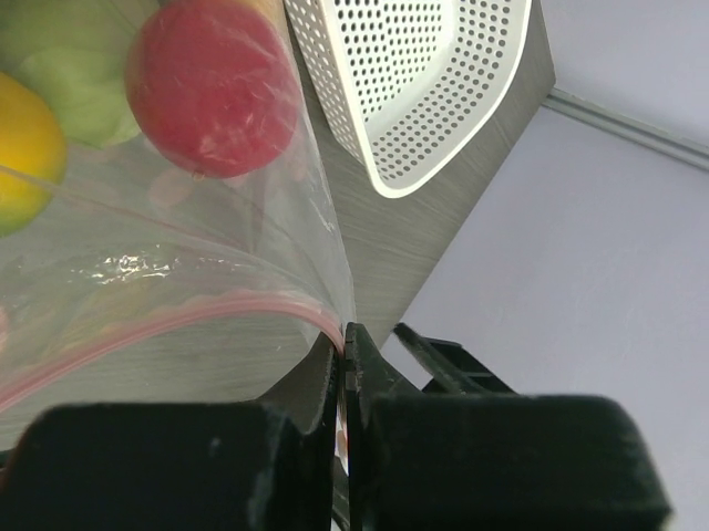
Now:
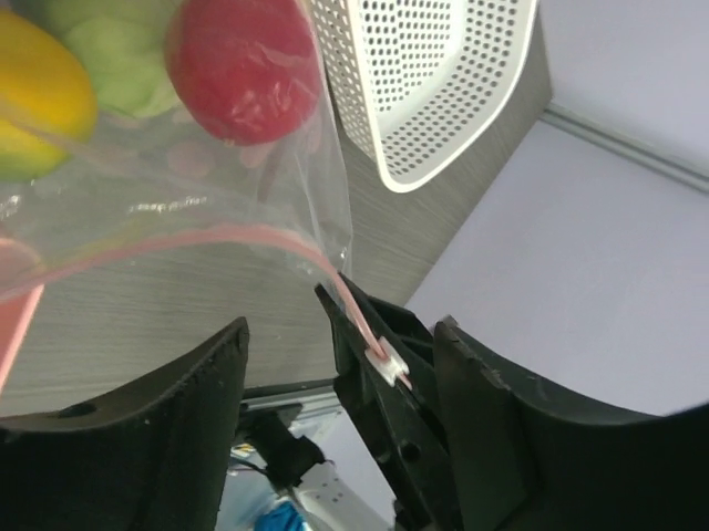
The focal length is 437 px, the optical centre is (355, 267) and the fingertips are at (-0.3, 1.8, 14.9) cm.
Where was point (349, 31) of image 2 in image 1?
[326, 35]
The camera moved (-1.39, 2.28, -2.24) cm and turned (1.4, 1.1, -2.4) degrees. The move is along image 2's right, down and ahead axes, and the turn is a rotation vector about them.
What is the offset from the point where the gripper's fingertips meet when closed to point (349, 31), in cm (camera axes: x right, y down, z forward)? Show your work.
Same point in image 1: (326, 35)
Lens distortion: small
Without the rotation = (326, 35) rotated by (-1.4, -1.1, 2.4) degrees = (327, 47)
Parallax in x = 327 - 349 = -22 px
Pixels from centre = 327 - 355 = -28 px
Depth = (focal length · move right - pixels from centre · move ahead) / parallax = (437 · (-1.39) - (-28) · (-2.24)) / (-22) = (-607.43 - 62.72) / (-22) = -670.15 / (-22) = 30.5 cm
Right of the camera ≈ -0.4 cm
Down from the camera ≈ -16.7 cm
From the fingertips = (right, down, depth) - fingertips = (-0.4, -16.7, 30.5) - (-0.3, 1.8, 14.9) = (-0.1, -18.5, 15.6) cm
Would closing now pinch that exact spot? no
